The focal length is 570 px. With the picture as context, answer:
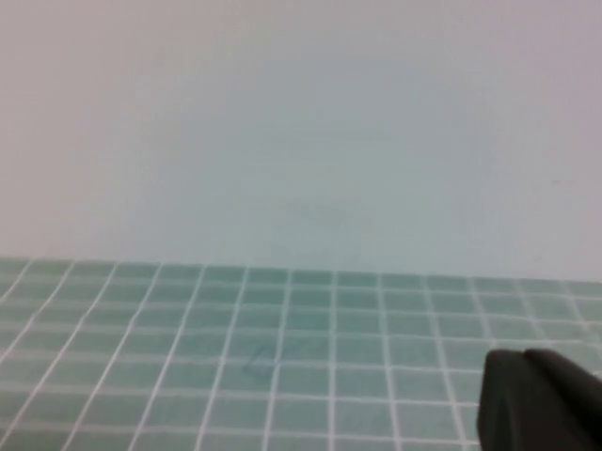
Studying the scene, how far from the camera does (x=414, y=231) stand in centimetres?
61.4

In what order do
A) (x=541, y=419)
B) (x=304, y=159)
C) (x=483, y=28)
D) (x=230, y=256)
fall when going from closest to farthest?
(x=541, y=419), (x=483, y=28), (x=304, y=159), (x=230, y=256)

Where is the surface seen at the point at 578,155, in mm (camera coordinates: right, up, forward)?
(280, 75, 564)

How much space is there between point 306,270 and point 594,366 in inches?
11.61

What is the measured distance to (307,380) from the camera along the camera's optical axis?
0.480 metres

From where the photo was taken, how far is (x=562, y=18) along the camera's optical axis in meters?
0.500

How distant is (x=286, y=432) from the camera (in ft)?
1.408

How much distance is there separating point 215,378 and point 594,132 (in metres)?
0.423

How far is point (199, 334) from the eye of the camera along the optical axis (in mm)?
535

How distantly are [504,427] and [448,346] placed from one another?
0.446 meters

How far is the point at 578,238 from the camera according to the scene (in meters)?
0.608

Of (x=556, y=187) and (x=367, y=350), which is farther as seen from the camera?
(x=556, y=187)

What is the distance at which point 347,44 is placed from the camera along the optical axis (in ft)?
1.711

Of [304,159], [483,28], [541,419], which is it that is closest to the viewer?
[541,419]

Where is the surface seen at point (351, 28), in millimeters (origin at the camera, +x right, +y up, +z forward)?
(52, 183, 514)

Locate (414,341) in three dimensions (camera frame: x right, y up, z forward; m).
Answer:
(0.113, -0.102, 0.530)

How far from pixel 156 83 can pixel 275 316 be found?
0.835 ft

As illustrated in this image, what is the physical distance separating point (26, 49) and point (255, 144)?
232 mm

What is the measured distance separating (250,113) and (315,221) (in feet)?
0.447

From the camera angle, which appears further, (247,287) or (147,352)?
(247,287)

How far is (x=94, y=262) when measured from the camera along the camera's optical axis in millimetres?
651

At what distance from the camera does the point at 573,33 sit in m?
0.506
